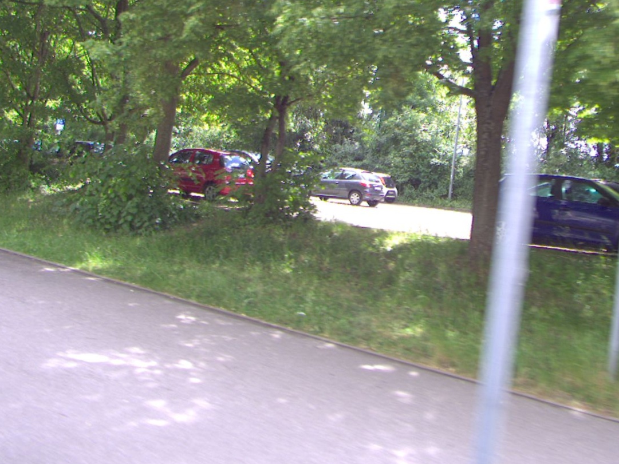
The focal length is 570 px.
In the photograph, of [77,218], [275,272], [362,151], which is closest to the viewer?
[275,272]

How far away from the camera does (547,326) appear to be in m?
5.92

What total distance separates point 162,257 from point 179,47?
340cm

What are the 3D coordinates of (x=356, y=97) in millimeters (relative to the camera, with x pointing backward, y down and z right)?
(-7849, -1815, 664)

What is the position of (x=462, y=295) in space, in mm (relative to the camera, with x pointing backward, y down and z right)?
(-7774, 853, 2149)

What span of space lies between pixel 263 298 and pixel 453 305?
2.46 metres

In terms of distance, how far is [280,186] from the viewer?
38.3 feet

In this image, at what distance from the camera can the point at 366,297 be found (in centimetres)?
797

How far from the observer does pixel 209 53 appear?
293 inches

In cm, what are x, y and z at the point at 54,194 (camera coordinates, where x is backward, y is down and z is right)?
(-1646, -103, -711)

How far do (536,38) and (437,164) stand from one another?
91.7ft

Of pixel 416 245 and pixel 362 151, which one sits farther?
pixel 362 151

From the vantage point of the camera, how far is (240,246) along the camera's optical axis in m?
10.4

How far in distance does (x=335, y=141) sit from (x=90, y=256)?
28.8 metres

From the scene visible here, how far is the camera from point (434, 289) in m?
8.13

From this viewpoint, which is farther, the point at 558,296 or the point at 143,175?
the point at 143,175

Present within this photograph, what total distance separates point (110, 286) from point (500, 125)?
19.6ft

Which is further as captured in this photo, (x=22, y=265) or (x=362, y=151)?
(x=362, y=151)

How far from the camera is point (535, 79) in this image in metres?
1.73

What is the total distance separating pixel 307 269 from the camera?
29.9 ft

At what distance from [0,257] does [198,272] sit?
293cm

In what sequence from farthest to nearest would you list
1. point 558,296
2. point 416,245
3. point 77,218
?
point 77,218, point 416,245, point 558,296

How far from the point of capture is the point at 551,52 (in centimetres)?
172
